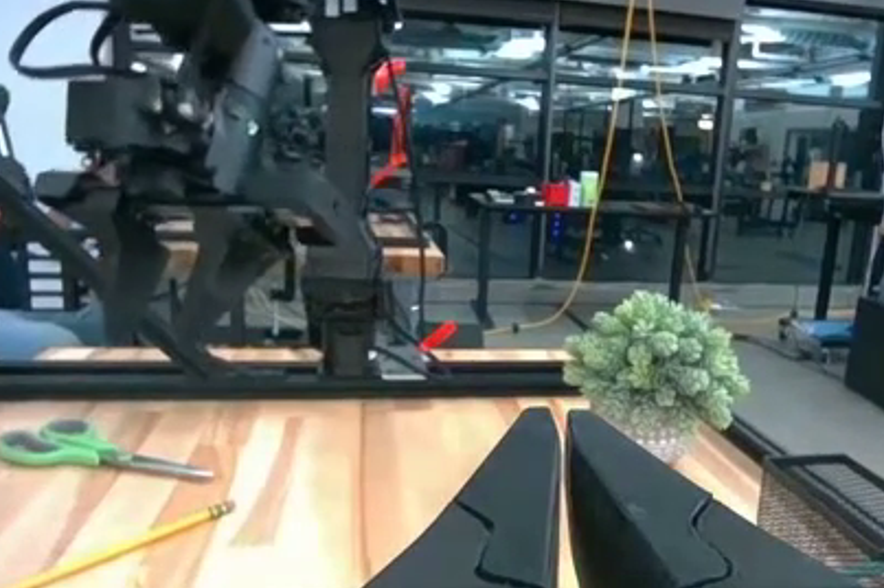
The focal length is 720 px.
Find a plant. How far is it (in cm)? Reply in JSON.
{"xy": [654, 367], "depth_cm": 56.5}
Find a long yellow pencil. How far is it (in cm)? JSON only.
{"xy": [211, 514], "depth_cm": 49.5}
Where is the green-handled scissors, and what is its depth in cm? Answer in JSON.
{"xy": [64, 444], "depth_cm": 57.5}
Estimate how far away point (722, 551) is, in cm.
6.5
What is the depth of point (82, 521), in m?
0.48
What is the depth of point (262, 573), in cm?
43.5
